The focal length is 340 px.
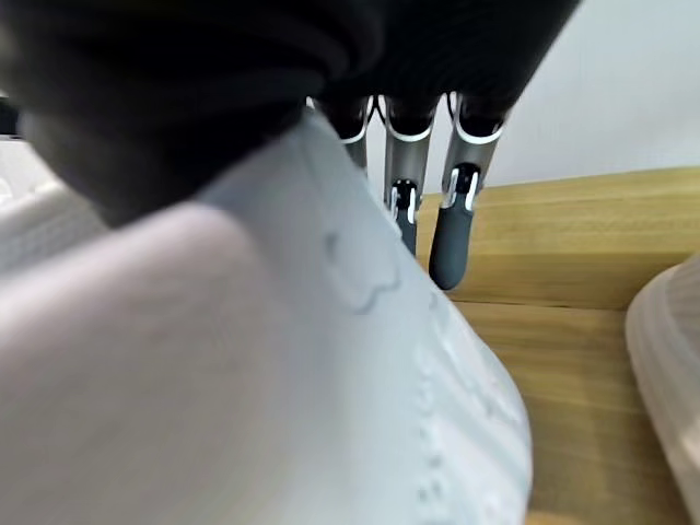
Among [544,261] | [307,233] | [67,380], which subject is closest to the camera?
[67,380]

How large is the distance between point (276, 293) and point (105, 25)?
0.051 m

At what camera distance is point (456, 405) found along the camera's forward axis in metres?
0.106

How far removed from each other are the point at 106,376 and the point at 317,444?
0.145 ft

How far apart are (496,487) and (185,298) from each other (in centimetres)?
10.0

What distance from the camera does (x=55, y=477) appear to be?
0.177 feet

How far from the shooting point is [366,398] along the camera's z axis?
0.089 meters

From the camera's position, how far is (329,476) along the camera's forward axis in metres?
0.077

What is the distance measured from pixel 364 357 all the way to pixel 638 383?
13.3 centimetres

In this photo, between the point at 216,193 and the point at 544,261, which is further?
the point at 544,261

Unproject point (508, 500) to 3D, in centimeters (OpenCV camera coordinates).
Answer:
(5.1, 6.4, 10.1)

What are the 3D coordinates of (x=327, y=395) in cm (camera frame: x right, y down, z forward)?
(-0.1, 2.8, 8.4)

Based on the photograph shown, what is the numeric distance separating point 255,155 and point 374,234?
0.136ft

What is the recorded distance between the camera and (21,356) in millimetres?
55

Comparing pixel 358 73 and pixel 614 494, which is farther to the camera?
pixel 614 494

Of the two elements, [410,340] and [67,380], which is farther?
[410,340]

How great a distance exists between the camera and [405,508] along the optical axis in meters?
0.086

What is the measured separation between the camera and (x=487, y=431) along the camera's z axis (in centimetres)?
10.9

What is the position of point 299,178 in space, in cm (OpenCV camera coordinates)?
(-0.8, -2.4, 8.3)

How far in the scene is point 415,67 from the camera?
0.211 feet

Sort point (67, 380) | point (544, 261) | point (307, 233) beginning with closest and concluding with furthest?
1. point (67, 380)
2. point (307, 233)
3. point (544, 261)

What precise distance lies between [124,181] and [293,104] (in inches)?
1.31

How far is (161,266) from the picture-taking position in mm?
68
